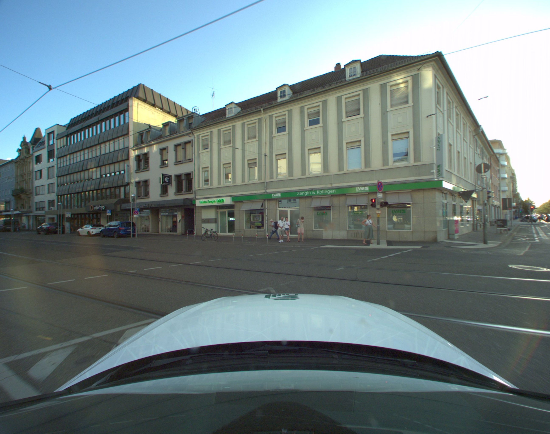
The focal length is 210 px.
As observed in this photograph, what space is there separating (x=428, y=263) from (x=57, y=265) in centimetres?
1380

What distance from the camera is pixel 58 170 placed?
124ft

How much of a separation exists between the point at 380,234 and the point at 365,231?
83.3 inches

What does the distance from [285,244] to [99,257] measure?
31.4 ft

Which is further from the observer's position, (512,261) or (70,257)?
(70,257)

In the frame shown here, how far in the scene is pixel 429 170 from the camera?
12.7 m

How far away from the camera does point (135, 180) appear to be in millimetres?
26901

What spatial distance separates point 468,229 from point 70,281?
2682 cm

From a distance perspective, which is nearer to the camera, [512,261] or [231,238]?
[512,261]

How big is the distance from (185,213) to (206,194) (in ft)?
14.0

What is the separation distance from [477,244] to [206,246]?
648 inches

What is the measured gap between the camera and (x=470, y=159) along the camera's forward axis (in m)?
20.6

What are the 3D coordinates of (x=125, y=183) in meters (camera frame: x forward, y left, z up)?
(27.72, 20.67, 4.26)

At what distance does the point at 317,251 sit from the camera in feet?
33.4

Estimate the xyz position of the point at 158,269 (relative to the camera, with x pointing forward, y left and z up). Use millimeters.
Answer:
(6810, 3973, -1762)

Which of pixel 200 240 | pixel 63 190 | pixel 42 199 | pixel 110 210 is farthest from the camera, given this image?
pixel 42 199

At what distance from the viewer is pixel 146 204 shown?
23539mm

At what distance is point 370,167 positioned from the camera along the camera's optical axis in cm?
1422

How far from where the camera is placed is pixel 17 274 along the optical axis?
6.56 metres

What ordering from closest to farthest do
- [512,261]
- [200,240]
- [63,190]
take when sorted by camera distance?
[512,261], [200,240], [63,190]

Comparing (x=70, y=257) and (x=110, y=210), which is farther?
(x=110, y=210)

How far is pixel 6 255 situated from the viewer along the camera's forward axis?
36.5ft

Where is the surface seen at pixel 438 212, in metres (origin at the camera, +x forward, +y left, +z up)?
(12.79, -9.94, 0.23)
